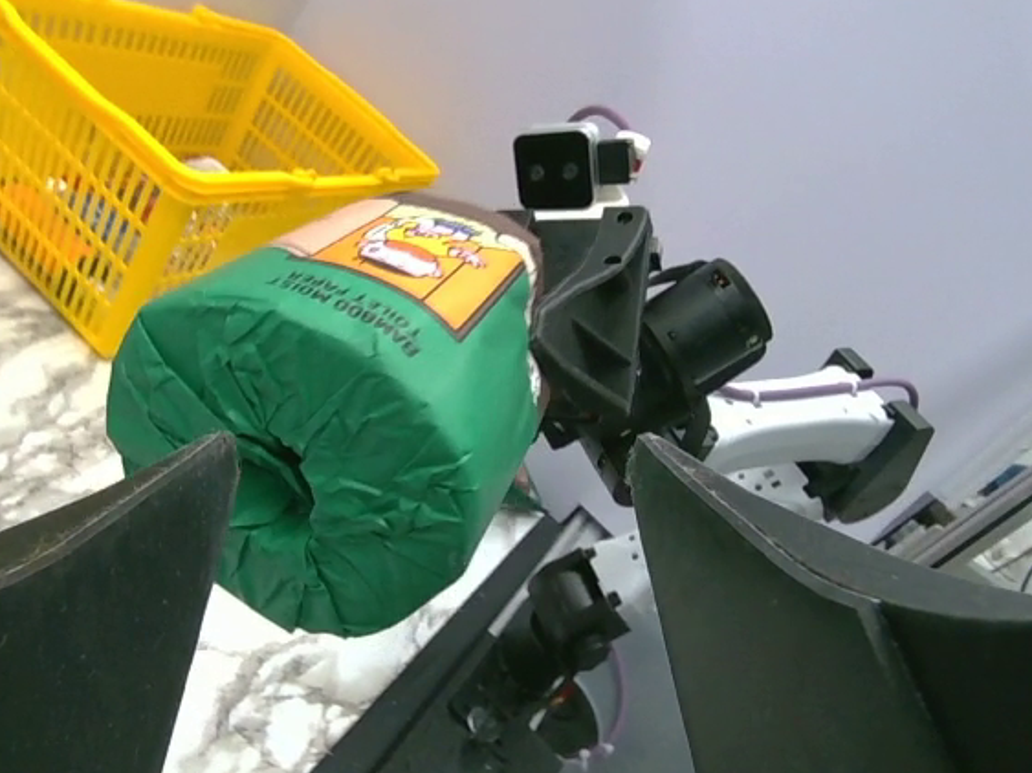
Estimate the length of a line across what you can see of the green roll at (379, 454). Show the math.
True size ≈ 10.4 cm
Endpoints: (275, 243), (444, 586)
Size in the image = √((444 − 275)² + (586 − 243)²) = 382 px
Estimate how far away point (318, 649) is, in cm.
59.6
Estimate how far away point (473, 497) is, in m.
0.176
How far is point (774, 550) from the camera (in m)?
0.084
